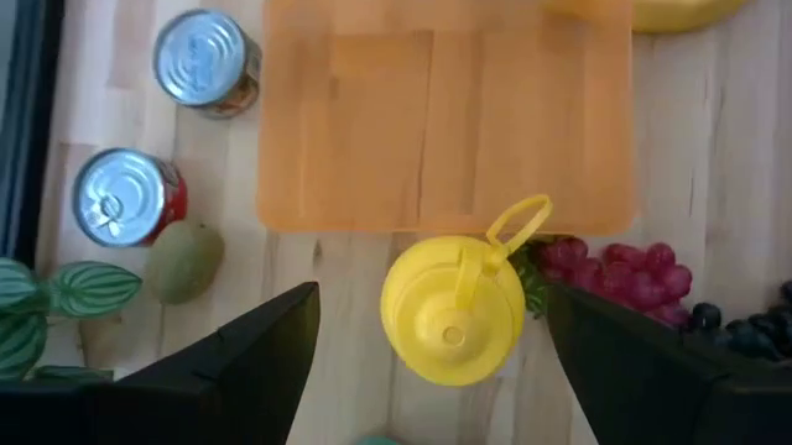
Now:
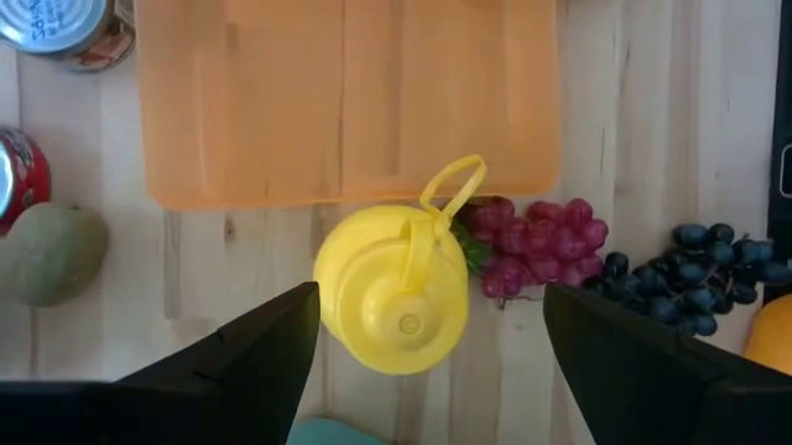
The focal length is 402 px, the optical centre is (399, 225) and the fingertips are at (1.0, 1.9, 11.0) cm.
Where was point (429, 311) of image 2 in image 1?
[472, 326]
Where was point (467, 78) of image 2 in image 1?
[542, 125]
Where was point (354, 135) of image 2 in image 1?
[433, 173]
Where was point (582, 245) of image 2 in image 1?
[661, 290]
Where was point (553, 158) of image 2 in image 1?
[633, 202]
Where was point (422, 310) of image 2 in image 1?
[465, 324]
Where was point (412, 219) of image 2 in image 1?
[466, 246]
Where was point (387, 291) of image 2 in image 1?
[437, 307]
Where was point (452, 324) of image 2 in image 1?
[498, 344]
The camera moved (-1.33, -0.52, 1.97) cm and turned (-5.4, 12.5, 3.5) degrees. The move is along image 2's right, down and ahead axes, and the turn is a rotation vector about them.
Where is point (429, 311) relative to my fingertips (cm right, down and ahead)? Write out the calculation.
Match in image 1: (472, 326)
Lens distortion: small
Without the rotation = (472, 326) rotated by (5.4, -12.5, -3.5) degrees = (388, 283)
Disparity in x = 388 − 429 = -41 px
Pixels from centre = 388 − 399 = -11 px
Depth = (focal length × move right − pixels from centre × move ahead) / disparity = (402 × (-1.33) − (-11) × 1.97) / (-41) = (-534.66 − (-21.67)) / (-41) = -512.99 / (-41) = 12.5 cm
Right of the camera = (x − centre x) × depth / focal length = (429 − 399) × 12.5 / 402 = 0.9 cm
Down from the camera = (y − centre y) × depth / focal length = (311 − 225) × 12.5 / 402 = 2.7 cm
From the fingertips = (right, down, depth) − fingertips = (0.9, 2.7, 12.5) − (1.0, 1.9, 11.0) = (-0.1, 0.8, 1.5) cm
Would the fingertips close on that exact spot? maybe
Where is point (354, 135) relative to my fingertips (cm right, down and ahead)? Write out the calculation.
Match in image 1: (433, 173)
Lens distortion: small
Without the rotation = (433, 173) rotated by (5.4, -12.5, -3.5) degrees = (340, 134)
Disparity in x = 340 − 354 = -14 px
Pixels from centre = 340 − 399 = -59 px
Depth = (focal length × move right − pixels from centre × move ahead) / disparity = (402 × (-1.33) − (-59) × 1.97) / (-14) = (-534.66 − (-116.23)) / (-14) = -418.43 / (-14) = 29.9 cm
Right of the camera = (x − centre x) × depth / focal length = (354 − 399) × 29.9 / 402 = -3.3 cm
Down from the camera = (y − centre y) × depth / focal length = (135 − 225) × 29.9 / 402 = -6.7 cm
From the fingertips = (right, down, depth) − fingertips = (-3.3, -6.7, 29.9) − (1.0, 1.9, 11.0) = (-4.3, -8.6, 18.9) cm
Would the fingertips close on that exact spot? no
